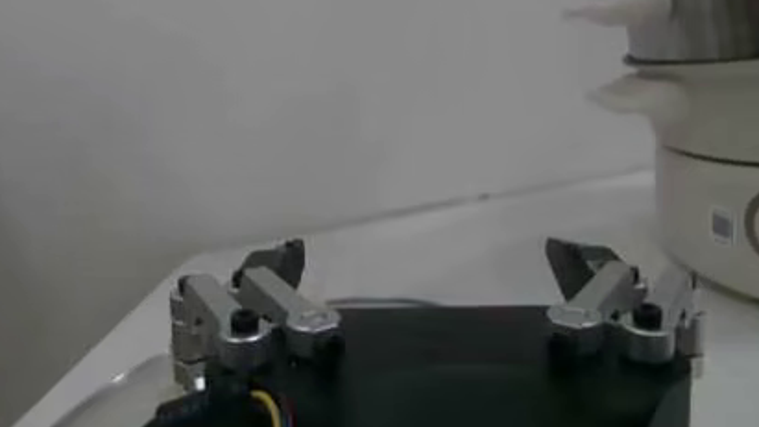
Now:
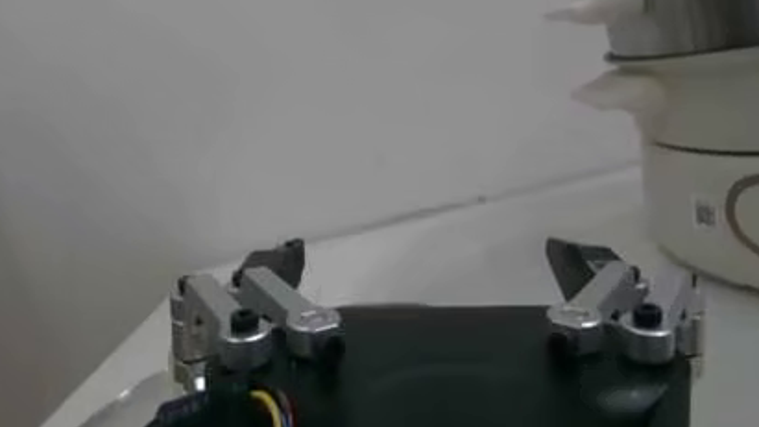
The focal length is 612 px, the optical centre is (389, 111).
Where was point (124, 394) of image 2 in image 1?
[119, 378]
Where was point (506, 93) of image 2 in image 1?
[515, 91]
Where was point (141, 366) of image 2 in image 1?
[137, 348]
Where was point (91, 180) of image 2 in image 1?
[89, 159]
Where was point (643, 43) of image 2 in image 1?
[666, 47]
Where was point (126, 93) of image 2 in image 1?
[129, 72]
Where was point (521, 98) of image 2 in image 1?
[529, 98]
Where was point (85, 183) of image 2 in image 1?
[84, 162]
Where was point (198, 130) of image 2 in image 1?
[201, 113]
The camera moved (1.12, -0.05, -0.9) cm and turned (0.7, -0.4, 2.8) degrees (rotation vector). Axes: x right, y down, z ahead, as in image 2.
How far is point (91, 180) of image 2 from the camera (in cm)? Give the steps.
In image 1: (89, 159)
Lens distortion: small
Without the rotation = (89, 159) rotated by (-0.7, 0.4, -2.8) degrees = (97, 181)
Shift in x = 97 − 91 = 6 px, too small to triangulate
Depth by eye ≈ 73.6 cm
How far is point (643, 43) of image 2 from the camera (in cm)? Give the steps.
In image 1: (666, 47)
Lens distortion: small
Without the rotation = (666, 47) rotated by (-0.7, 0.4, -2.8) degrees = (668, 41)
Shift in x = 668 − 643 = 25 px
Pixels from centre = 668 − 389 = 279 px
Depth = (focal length × move right − pixels from centre × move ahead) / shift = (612 × 1.12 − 279 × (-0.9)) / 25 = (685.44 − (-251.1)) / 25 = 936.54 / 25 = 37.5 cm
